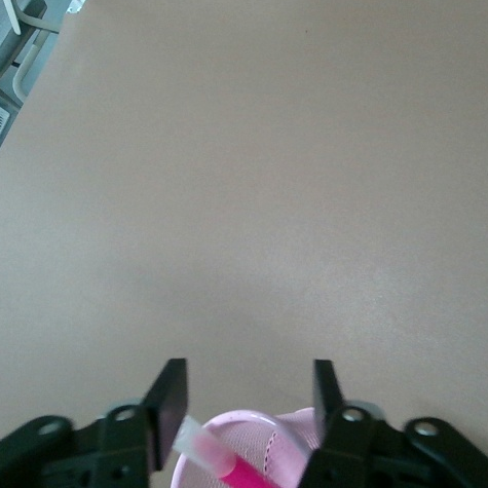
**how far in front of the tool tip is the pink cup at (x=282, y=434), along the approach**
About 0.032 meters.

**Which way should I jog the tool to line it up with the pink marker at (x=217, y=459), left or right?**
Pretty sure it's left.

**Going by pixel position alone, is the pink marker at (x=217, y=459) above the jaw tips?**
No.

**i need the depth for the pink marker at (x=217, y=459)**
Its depth is about 0.193 meters.

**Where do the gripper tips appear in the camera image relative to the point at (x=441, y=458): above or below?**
In the camera image, the gripper tips are above the point at (x=441, y=458).

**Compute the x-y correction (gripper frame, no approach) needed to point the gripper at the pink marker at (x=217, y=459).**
You'd move 0.017 meters to the left and 0.044 meters down.

